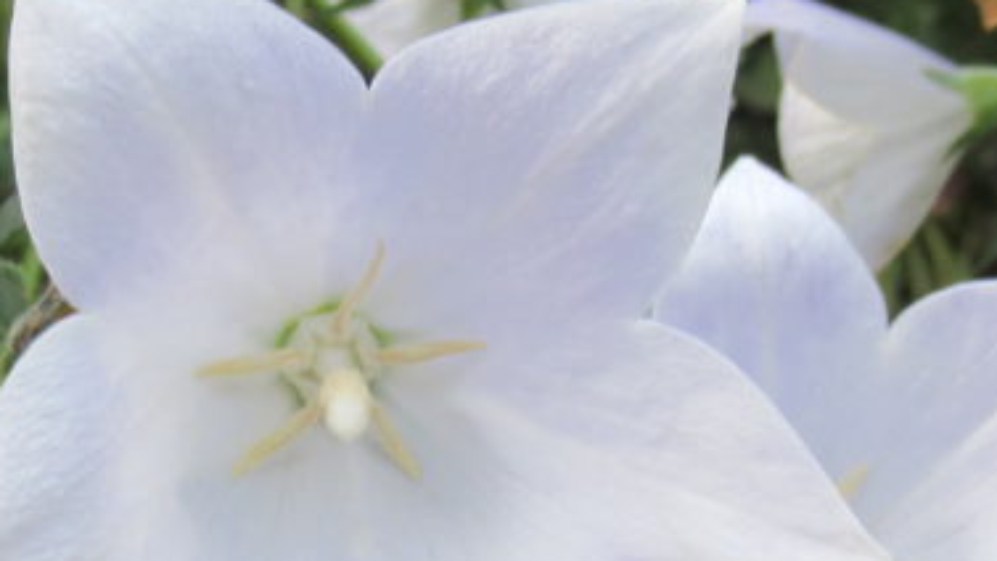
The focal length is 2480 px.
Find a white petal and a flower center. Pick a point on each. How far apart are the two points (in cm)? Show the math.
White petal: pixel (91, 527), depth ≈ 16.5 cm
Flower center: pixel (337, 374), depth ≈ 18.1 cm
Gap in the image plane ≈ 1.9 cm
Depth gap = 18.1 − 16.5 = 1.6 cm
Total distance = √(gap in the image plane² + depth gap²) = √(1.9² + 1.6²) = 2.5 cm
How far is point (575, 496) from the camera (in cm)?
17.9
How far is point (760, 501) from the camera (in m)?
0.168
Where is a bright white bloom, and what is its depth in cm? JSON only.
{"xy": [360, 371], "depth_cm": 18.5}
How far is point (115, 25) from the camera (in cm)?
16.3
